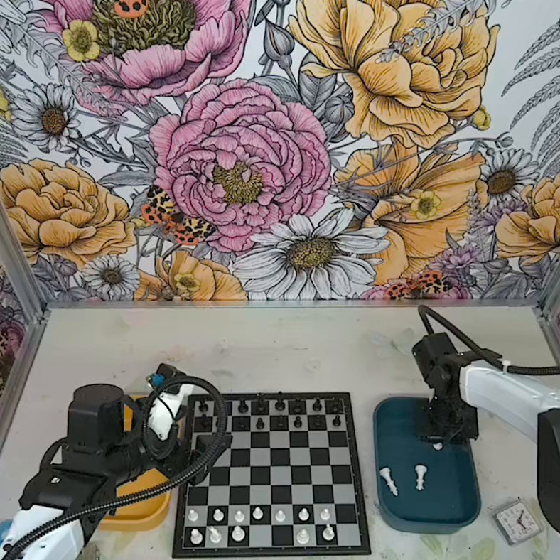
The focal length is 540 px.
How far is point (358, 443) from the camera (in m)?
1.003
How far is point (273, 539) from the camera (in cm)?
87.3
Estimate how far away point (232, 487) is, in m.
0.928
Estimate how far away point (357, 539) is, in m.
0.874
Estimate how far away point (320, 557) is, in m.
0.870
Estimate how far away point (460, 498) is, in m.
0.930
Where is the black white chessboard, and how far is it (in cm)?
(286, 482), 93.7 cm
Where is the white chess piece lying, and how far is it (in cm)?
(384, 470), 95.3 cm
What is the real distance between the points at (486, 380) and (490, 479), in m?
0.359
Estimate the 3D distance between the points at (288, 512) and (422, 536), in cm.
22.6
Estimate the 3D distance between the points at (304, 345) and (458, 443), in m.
0.393
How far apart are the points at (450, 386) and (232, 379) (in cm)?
47.9
